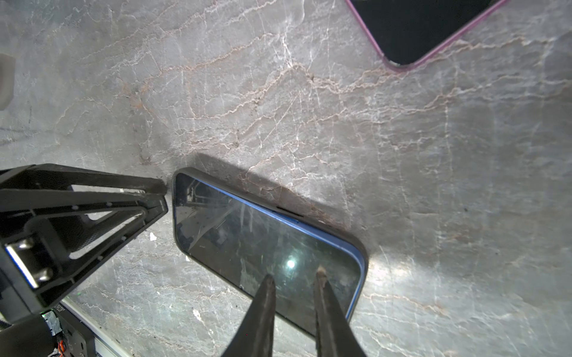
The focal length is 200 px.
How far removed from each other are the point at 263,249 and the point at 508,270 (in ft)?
0.421

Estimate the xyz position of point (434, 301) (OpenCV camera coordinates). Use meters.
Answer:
(0.076, 0.067, 0.110)

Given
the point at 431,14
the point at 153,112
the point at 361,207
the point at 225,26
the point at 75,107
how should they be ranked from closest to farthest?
1. the point at 431,14
2. the point at 361,207
3. the point at 225,26
4. the point at 153,112
5. the point at 75,107

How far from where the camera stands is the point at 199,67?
0.153m

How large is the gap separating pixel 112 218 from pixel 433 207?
237mm

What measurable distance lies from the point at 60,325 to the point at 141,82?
39.0cm

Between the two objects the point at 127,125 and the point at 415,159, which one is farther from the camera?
the point at 127,125

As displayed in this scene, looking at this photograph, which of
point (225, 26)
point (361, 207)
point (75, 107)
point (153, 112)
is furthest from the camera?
point (75, 107)

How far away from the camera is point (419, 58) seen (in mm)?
93

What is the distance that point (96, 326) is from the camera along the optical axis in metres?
0.288

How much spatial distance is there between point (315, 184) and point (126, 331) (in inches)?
12.40

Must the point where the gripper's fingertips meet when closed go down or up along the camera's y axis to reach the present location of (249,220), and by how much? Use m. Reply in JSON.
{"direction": "up", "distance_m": 0.019}

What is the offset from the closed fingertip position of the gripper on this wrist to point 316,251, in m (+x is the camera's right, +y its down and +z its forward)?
(0.015, -0.005, 0.027)

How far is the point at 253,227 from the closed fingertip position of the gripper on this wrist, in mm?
51

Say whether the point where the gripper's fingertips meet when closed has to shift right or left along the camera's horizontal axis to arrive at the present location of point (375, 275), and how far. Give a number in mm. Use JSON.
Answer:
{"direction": "right", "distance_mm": 50}

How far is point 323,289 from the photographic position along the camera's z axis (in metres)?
0.081

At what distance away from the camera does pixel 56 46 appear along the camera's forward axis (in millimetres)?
232

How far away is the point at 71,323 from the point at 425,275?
473 mm

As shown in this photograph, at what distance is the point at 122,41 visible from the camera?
184 millimetres

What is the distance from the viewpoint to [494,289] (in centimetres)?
9.9

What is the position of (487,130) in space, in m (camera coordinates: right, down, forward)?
(0.088, -0.017, 0.092)

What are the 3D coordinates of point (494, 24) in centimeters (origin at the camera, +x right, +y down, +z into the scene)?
(8.6, -5.9, 8.6)

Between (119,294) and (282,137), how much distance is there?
290 millimetres

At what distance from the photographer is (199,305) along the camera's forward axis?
19.0cm

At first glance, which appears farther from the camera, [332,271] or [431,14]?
[332,271]

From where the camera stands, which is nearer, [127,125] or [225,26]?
[225,26]

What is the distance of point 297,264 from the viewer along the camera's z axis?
0.128 metres
